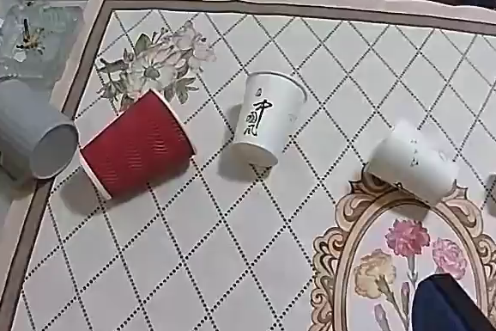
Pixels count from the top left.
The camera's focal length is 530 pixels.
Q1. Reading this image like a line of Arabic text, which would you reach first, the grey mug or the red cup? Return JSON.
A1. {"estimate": "the red cup"}

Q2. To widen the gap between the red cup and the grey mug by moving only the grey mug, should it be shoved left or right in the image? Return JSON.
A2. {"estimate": "left"}

